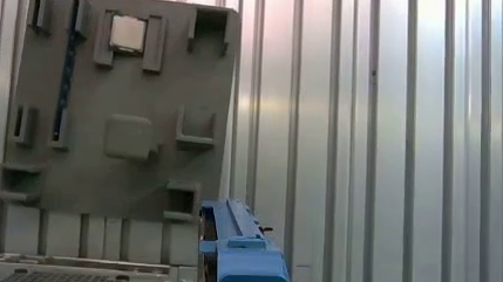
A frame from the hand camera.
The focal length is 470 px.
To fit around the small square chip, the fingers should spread 3.1 cm.
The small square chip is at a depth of 44.9 cm.
